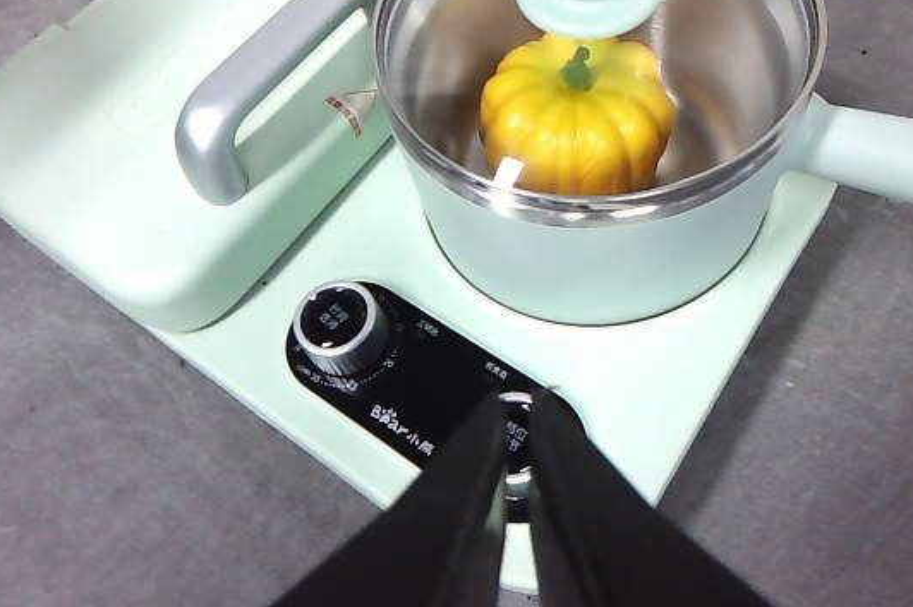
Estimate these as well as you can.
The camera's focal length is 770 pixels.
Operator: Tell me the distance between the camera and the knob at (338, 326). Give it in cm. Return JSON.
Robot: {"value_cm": 29.8}
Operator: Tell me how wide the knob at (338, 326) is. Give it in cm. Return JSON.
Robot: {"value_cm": 3.7}
